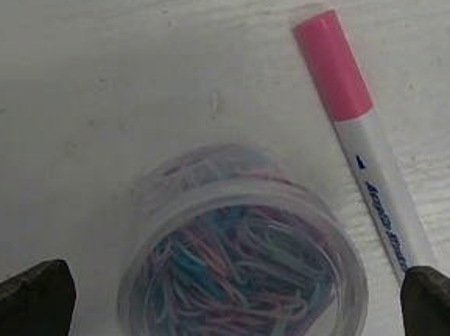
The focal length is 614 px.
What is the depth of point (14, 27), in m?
0.172
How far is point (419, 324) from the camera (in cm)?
13.5
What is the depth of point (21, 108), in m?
0.177
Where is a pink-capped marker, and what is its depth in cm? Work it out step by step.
Position in the image: (362, 134)
Edge pixels: (343, 153), (385, 136)
Size in the image = sqrt((385 - 343)**2 + (153 - 136)**2) = 45 px
Physical size ~ 1.3 cm
Depth = focal length * physical size / size in the image = 614 * 1.3 / 45 = 17.7 cm
